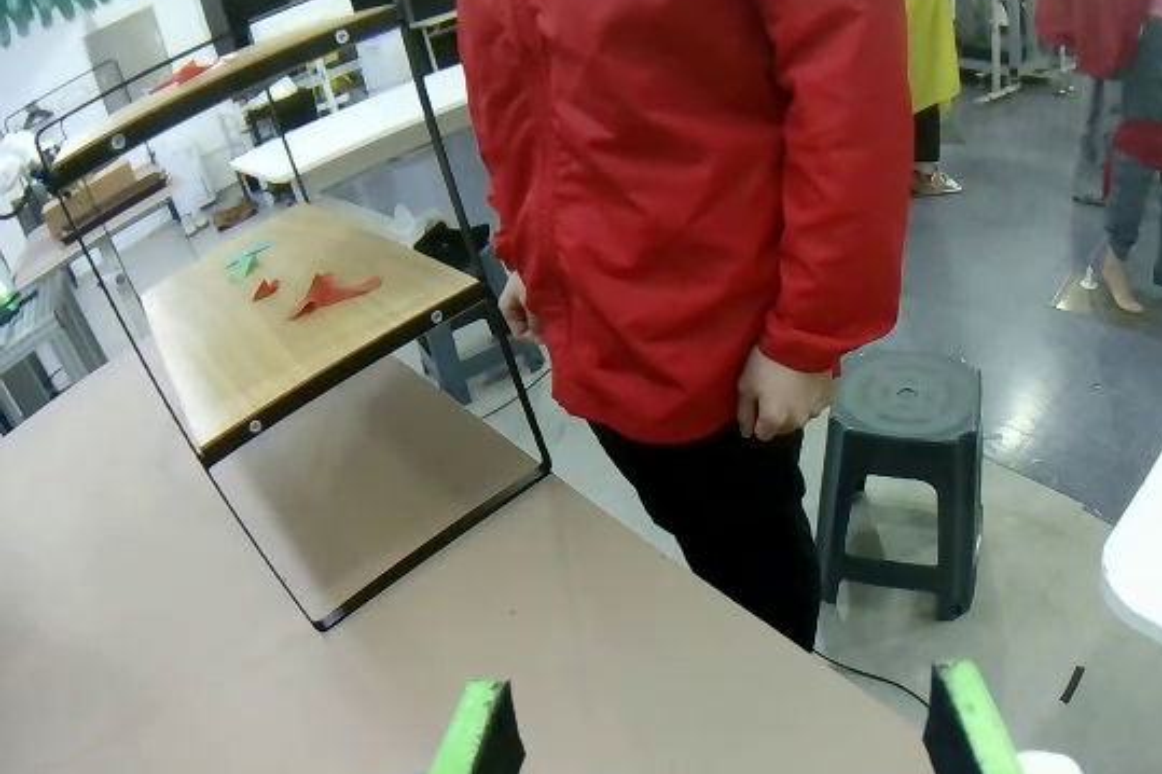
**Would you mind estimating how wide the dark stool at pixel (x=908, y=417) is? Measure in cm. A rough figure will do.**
29

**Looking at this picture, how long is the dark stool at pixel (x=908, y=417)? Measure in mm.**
441

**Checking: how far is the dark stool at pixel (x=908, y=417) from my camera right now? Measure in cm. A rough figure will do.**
127

